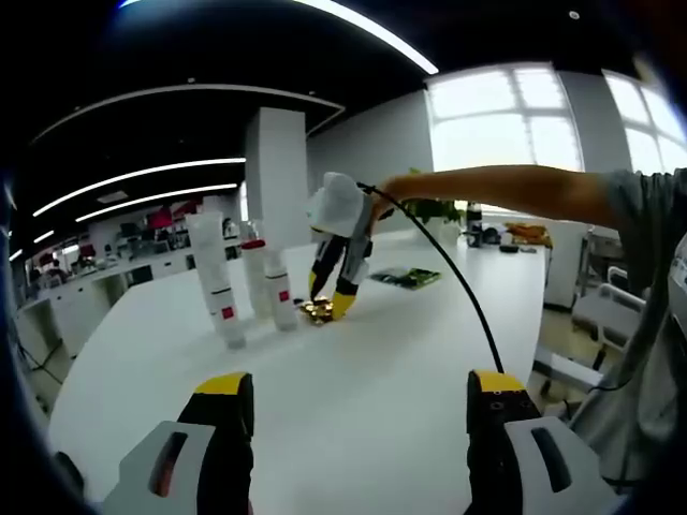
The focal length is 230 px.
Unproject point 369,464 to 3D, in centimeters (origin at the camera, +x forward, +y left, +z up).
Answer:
(11.4, -1.0, -13.1)

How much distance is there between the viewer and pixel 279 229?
282.1 cm

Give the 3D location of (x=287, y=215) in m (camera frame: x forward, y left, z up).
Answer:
(2.862, 0.891, 0.744)

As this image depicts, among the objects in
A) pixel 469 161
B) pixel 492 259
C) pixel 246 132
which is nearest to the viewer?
pixel 492 259

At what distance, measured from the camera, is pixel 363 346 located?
27.0 cm

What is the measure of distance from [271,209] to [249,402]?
2.927m

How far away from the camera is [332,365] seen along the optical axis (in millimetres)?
234

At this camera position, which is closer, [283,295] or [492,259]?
[283,295]

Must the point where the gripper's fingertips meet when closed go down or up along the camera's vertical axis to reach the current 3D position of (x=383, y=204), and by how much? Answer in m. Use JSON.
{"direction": "up", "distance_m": 0.150}

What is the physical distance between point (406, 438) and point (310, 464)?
2.85 inches

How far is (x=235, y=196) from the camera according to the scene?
192.46 inches

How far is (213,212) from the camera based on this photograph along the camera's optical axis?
29.4 centimetres

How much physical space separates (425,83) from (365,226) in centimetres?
302.9

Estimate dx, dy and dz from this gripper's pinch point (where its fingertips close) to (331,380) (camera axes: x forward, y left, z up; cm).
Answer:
(8.6, 2.1, -5.9)

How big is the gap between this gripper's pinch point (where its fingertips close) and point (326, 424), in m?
0.081

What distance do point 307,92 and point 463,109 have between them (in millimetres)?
1985

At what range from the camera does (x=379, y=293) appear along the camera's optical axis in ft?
1.470

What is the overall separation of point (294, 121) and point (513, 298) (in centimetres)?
335.2

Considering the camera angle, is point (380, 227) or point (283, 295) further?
point (380, 227)

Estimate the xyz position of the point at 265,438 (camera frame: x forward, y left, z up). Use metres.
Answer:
(0.135, 0.070, -0.132)

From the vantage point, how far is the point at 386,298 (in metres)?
0.416

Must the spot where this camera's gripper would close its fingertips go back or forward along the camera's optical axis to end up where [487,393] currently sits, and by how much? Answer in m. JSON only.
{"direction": "back", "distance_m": 0.049}

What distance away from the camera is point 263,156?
2.471m

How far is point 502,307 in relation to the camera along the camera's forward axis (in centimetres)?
32.2

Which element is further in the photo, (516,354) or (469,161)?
(469,161)

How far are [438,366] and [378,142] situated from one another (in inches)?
126.23

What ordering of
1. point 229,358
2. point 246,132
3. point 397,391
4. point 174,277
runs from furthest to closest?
point 246,132
point 174,277
point 229,358
point 397,391
